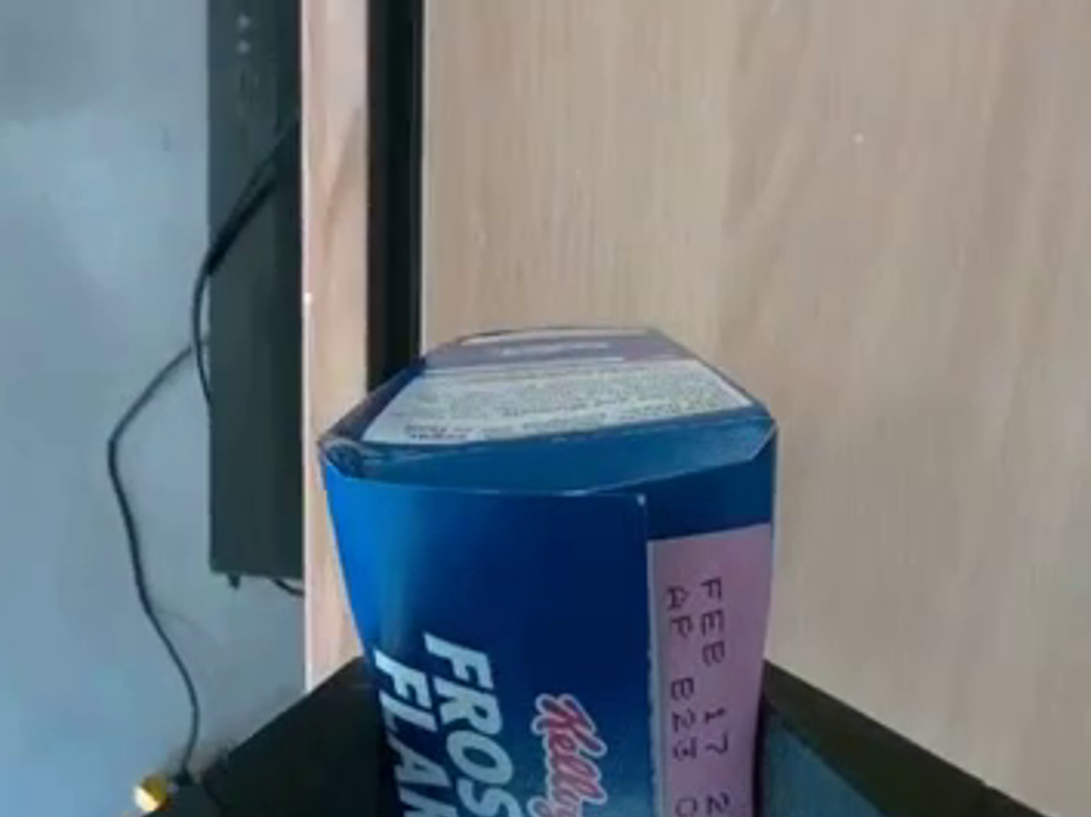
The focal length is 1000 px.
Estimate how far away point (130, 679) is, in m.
1.33
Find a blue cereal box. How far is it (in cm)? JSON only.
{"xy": [553, 467], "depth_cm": 8.4}
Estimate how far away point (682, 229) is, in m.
0.23
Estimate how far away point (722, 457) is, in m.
0.08
